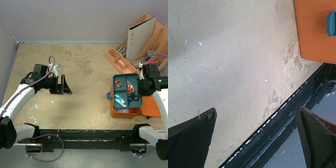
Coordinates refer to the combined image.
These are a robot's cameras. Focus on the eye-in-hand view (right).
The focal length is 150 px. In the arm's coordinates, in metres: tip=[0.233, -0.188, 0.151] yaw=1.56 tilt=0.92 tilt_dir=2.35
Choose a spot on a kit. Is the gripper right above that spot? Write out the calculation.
Kit: at (319, 31)
Spot straight below the gripper: (203, 85)
Error right in the image ~ 0.248 m
Error up in the image ~ 0.101 m
Image right, in the arm's axes = (cos(yaw), sin(yaw)) = (cos(1.56), sin(1.56)) = (0.011, 1.000)
Image up, in the arm's axes = (-sin(yaw), cos(yaw)) = (-1.000, 0.011)
Move = error right * image right + error up * image up = 0.248 * (0.011, 1.000) + 0.101 * (-1.000, 0.011) = (-0.098, 0.249) m
Target = tip + move = (0.233, -0.188) + (-0.098, 0.249) = (0.135, 0.061) m
Distance to move = sqrt((-0.098)**2 + 0.249**2) = 0.268 m
Lined up (within 0.02 m)? 0.268 >= 0.02, so no
